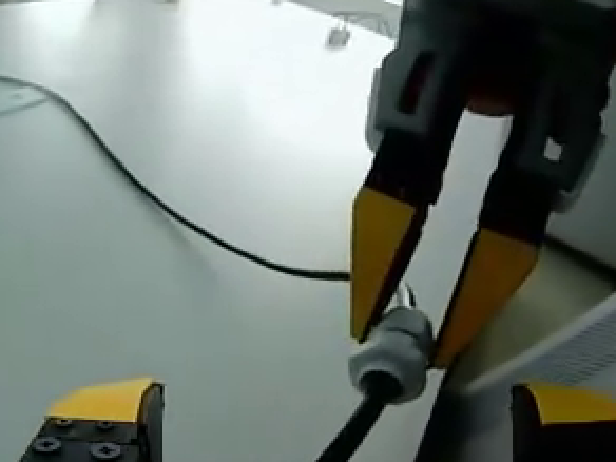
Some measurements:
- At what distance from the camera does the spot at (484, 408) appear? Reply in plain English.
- The z-distance from the camera to the spot at (484, 408) is 30.8 cm.
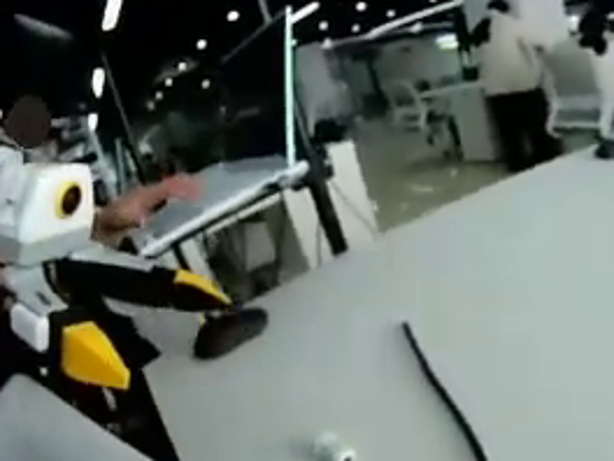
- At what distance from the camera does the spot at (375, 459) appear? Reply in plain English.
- The z-distance from the camera to the spot at (375, 459) is 31.5 cm.
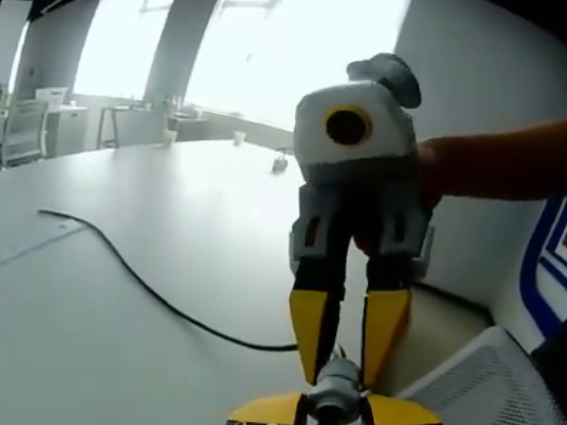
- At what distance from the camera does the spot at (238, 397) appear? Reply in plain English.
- The z-distance from the camera to the spot at (238, 397) is 27.1 cm.
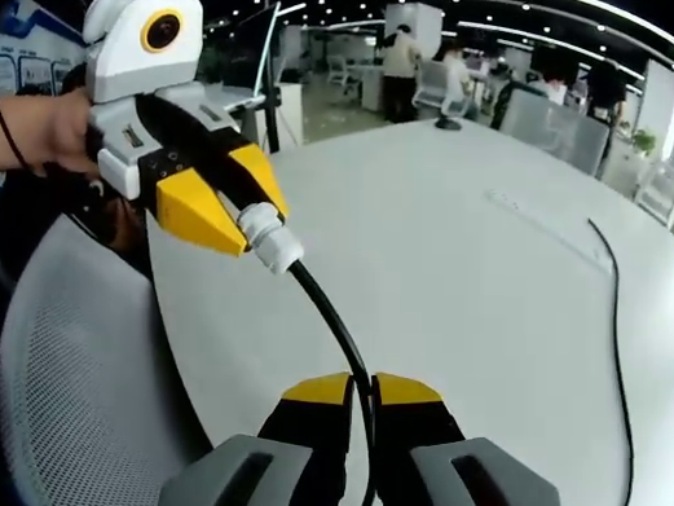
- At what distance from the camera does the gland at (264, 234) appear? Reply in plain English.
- The z-distance from the camera to the gland at (264, 234) is 11.6 cm.
